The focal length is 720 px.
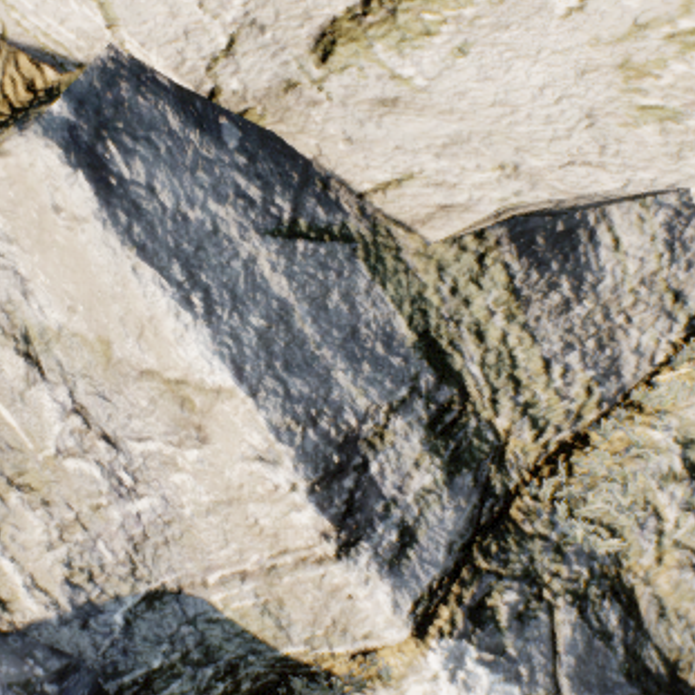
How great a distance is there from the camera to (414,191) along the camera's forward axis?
19.2 ft

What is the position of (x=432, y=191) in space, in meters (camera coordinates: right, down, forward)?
(0.60, -1.22, 5.80)

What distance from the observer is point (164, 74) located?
519cm

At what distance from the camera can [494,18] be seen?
4.51m

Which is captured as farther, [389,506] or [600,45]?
[389,506]

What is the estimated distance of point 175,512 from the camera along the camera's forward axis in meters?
6.19

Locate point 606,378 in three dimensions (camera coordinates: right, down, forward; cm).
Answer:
(217, 27, 688)

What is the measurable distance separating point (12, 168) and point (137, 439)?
244 cm

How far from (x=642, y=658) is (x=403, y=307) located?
422 cm

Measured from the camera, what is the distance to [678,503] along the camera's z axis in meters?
7.37

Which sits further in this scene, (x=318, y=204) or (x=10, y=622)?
(x=10, y=622)

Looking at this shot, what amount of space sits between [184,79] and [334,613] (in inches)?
183

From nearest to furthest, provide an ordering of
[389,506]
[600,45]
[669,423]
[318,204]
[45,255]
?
[600,45] < [45,255] < [318,204] < [389,506] < [669,423]

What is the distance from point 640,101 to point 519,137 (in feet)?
2.41

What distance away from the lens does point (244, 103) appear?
542 centimetres

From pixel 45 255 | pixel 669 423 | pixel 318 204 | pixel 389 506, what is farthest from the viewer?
pixel 669 423

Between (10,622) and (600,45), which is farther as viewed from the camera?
(10,622)

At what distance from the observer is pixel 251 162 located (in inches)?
220

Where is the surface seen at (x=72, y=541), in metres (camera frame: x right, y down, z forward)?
(-2.62, 1.85, 6.41)

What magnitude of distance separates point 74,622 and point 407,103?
18.0ft

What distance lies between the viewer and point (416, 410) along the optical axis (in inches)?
252

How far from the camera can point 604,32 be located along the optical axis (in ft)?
14.6

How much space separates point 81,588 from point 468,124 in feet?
17.3
